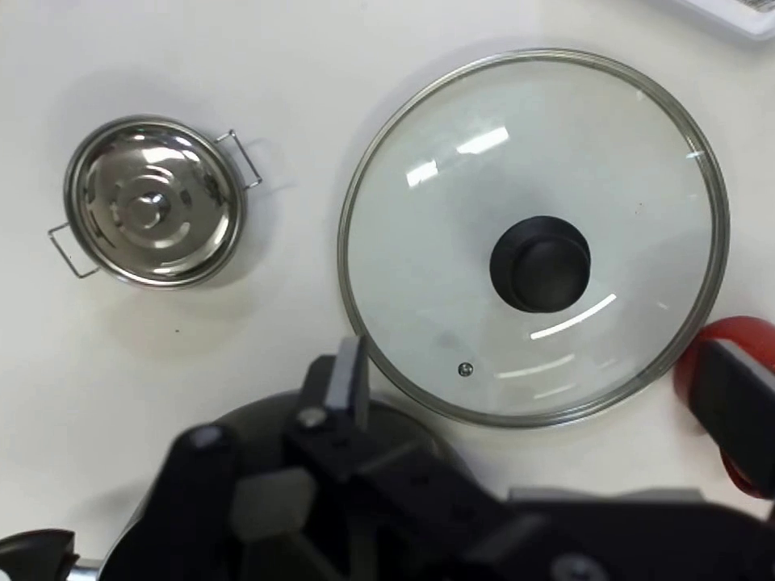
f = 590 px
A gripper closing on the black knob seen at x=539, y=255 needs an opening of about 6 cm.
